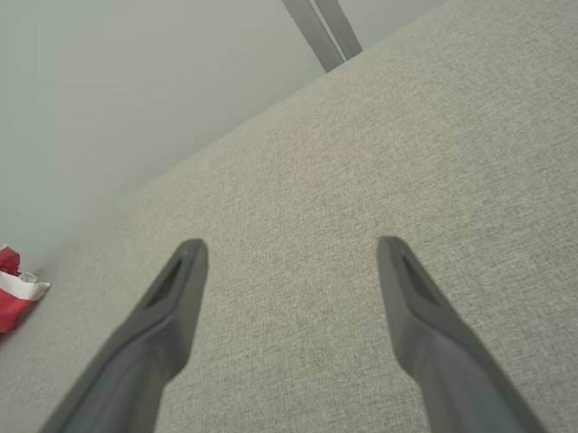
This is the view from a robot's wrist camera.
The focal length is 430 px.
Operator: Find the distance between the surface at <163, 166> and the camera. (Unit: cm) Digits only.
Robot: 89.5
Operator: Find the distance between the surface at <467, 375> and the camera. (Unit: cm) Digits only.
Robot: 7.1
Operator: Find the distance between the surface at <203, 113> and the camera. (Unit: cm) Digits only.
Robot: 81.9
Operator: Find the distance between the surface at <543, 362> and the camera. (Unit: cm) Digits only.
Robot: 16.7
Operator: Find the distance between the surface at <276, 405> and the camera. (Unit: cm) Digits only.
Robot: 21.9
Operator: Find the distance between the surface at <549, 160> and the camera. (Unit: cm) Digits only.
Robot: 21.7
